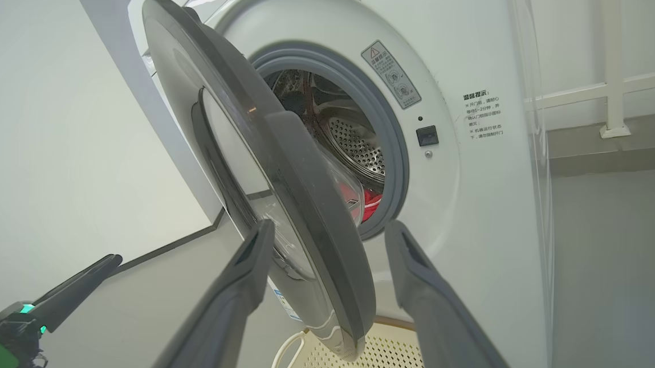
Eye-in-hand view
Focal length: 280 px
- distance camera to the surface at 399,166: 34.5 cm
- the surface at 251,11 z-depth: 34.3 cm
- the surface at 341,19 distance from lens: 29.2 cm
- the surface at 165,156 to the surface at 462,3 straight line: 168.9 cm
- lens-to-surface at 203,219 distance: 171.6 cm
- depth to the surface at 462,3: 22.3 cm
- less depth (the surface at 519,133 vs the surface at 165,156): the surface at 519,133
